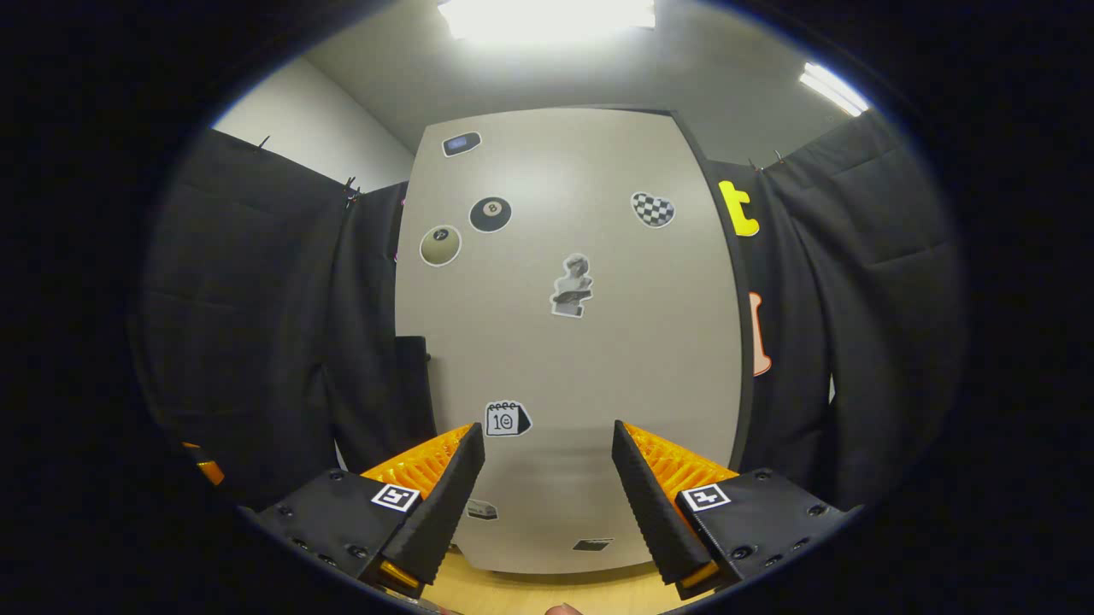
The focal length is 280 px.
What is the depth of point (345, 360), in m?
0.68
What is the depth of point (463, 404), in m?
0.25
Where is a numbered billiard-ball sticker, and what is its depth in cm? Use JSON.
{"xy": [490, 213], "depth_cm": 26.0}
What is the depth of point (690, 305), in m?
0.23
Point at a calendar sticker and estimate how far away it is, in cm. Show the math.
Pixel: (506, 418)
Endpoints: (485, 418), (531, 418)
Apparent size = 531 - 485 = 46 px
Actual size ~ 4.2 cm
Depth = focal length * actual size / apparent size = 280 * 4.2 / 46 = 25.6 cm
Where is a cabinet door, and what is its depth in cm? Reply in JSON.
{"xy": [569, 342], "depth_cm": 24.3}
